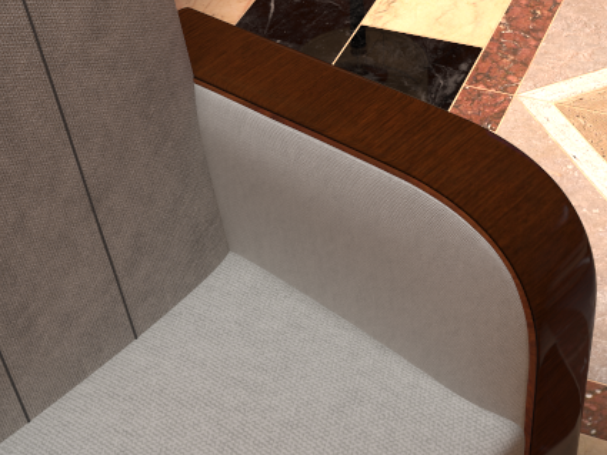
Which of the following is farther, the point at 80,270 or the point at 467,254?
the point at 80,270

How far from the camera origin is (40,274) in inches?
48.1

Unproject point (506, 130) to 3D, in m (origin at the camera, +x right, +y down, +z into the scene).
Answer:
(0.34, -0.16, 2.15)

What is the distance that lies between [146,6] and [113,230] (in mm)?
227

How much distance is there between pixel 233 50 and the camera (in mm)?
1369

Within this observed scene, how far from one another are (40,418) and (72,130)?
30 centimetres

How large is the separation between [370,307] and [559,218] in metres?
0.23

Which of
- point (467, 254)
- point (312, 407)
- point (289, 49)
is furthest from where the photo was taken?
point (289, 49)

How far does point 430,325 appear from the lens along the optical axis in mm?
1252

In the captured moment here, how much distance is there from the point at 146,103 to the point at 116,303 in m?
0.21

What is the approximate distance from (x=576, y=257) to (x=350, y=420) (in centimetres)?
27

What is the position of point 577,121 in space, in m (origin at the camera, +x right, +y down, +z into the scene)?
(0.46, -0.18, 2.15)

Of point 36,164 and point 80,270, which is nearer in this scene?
point 36,164

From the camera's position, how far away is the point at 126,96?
1233 mm

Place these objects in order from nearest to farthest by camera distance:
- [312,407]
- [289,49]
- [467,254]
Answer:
[467,254] < [312,407] < [289,49]

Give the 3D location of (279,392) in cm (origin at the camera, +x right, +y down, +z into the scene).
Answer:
(-2, 17, 127)

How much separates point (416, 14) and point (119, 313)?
127 cm

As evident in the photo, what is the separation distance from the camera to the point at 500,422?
4.13ft

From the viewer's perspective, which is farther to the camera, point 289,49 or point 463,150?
point 289,49

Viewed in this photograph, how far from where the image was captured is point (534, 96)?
2210 millimetres

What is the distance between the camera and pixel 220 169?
1.37 meters

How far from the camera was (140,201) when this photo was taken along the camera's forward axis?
1.29m

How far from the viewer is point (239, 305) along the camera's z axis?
4.49 ft
